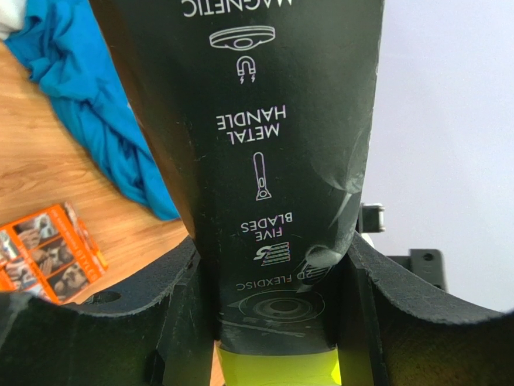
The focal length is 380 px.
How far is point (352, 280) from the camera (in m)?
0.098
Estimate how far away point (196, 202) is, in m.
0.081
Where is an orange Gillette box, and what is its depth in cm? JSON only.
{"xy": [43, 247], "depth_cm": 39.9}
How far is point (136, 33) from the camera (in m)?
0.062
